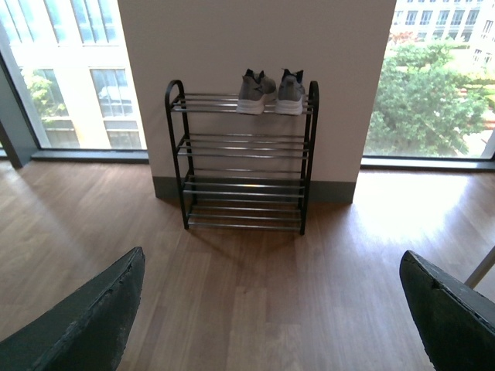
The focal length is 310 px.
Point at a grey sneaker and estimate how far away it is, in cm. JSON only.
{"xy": [258, 88], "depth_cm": 92.4}
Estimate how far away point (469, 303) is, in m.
0.074
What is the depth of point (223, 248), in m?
1.126
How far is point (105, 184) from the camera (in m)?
1.503
